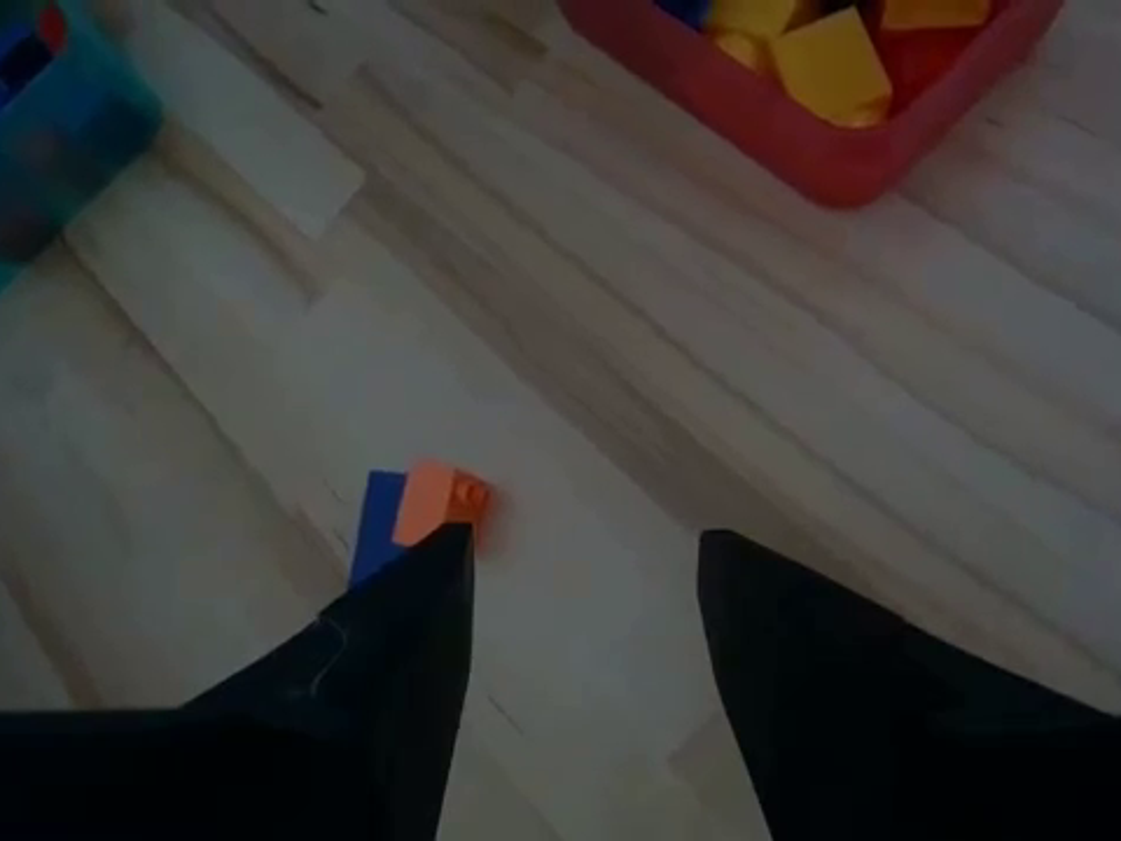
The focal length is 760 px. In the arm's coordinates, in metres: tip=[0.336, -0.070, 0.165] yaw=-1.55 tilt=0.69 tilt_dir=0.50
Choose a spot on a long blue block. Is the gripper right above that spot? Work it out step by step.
Long blue block: at (393, 480)
Spot straight below the gripper: (728, 587)
Offset right in the image: about -0.125 m
Offset up in the image: about 0.043 m
Image right, in the arm's axes = (cos(yaw), sin(yaw)) = (cos(-1.55), sin(-1.55)) = (0.021, -1.000)
Image up, in the arm's axes = (-sin(yaw), cos(yaw)) = (1.000, 0.021)
Move = offset right * image right + offset up * image up = -0.125 * (0.021, -1.000) + 0.043 * (1.000, 0.021) = (0.040, 0.126) m
New position = tip + move = (0.336, -0.070) + (0.040, 0.126) = (0.376, 0.056) m
Length of the move = sqrt(0.040^2 + 0.126^2) = 0.132 m
Lined up (within 0.02 m)? 0.132 >= 0.02, so no
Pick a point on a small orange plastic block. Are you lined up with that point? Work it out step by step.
Small orange plastic block: at (447, 498)
Spot straight below the gripper: (728, 587)
Offset right in the image: about -0.093 m
Offset up in the image: about 0.032 m
Image right, in the arm's axes = (cos(yaw), sin(yaw)) = (cos(-1.55), sin(-1.55)) = (0.021, -1.000)
Image up, in the arm's axes = (-sin(yaw), cos(yaw)) = (1.000, 0.021)
Move = offset right * image right + offset up * image up = -0.093 * (0.021, -1.000) + 0.032 * (1.000, 0.021) = (0.030, 0.094) m
New position = tip + move = (0.336, -0.070) + (0.030, 0.094) = (0.366, 0.024) m
Length of the move = sqrt(0.030^2 + 0.094^2) = 0.099 m
Lined up (within 0.02 m)? 0.099 >= 0.02, so no
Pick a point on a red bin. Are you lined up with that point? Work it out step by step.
Red bin: at (839, 164)
Spot straight below the gripper: (728, 587)
Offset right in the image: about 0.048 m
Offset up in the image: about 0.136 m
Image right, in the arm's axes = (cos(yaw), sin(yaw)) = (cos(-1.55), sin(-1.55)) = (0.021, -1.000)
Image up, in the arm's axes = (-sin(yaw), cos(yaw)) = (1.000, 0.021)
Move = offset right * image right + offset up * image up = 0.048 * (0.021, -1.000) + 0.136 * (1.000, 0.021) = (0.137, -0.045) m
New position = tip + move = (0.336, -0.070) + (0.137, -0.045) = (0.473, -0.115) m
Length of the move = sqrt(0.137^2 + (-0.045)^2) = 0.144 m
Lined up (within 0.02 m)? 0.144 >= 0.02, so no
